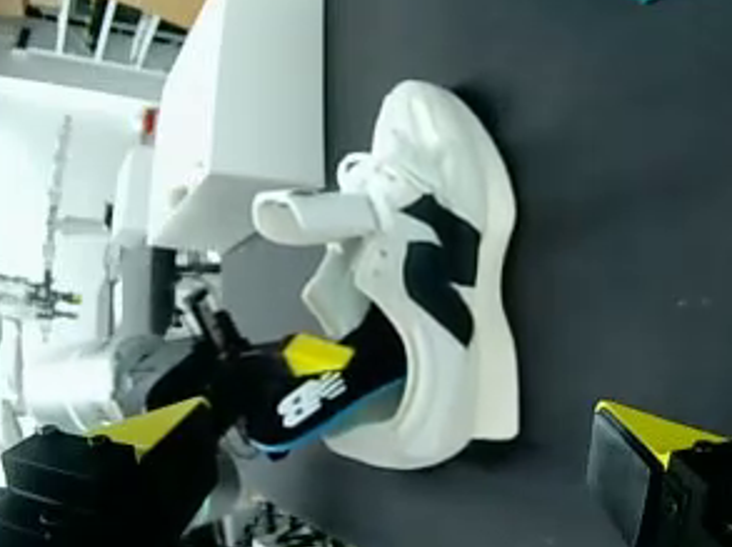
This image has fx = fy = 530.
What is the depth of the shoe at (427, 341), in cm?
36.2
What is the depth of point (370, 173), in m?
0.362
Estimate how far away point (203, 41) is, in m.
0.683
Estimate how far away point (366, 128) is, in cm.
55.1
